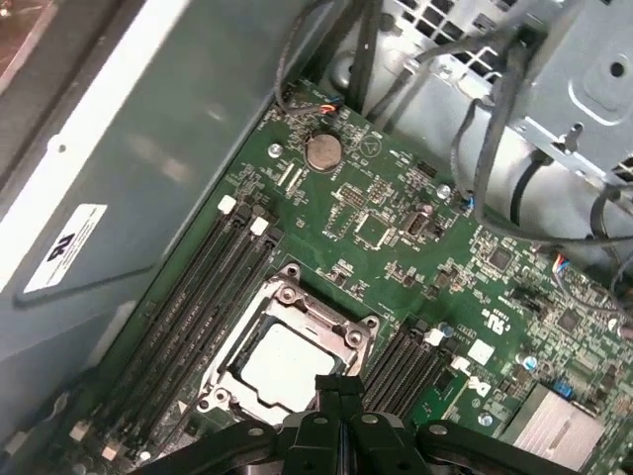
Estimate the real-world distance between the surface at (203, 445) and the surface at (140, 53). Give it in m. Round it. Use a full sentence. distance from the surface at (203, 445) to the surface at (140, 53) is roughly 0.09 m
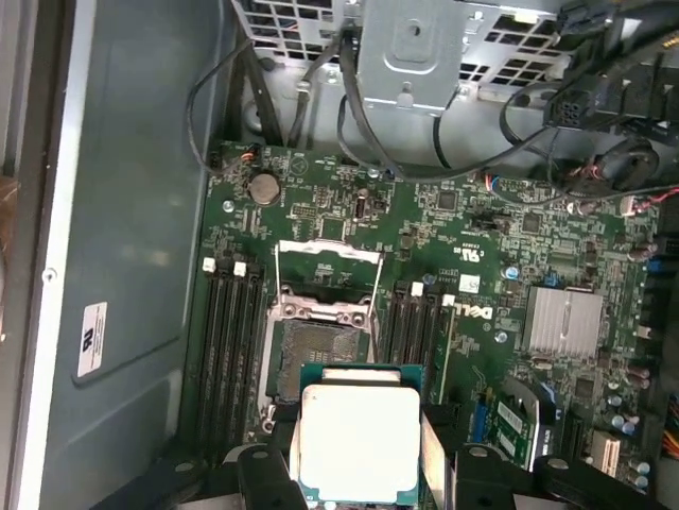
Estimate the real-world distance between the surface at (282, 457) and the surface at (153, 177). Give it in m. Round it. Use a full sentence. distance from the surface at (282, 457) to the surface at (153, 177) is roughly 0.17 m
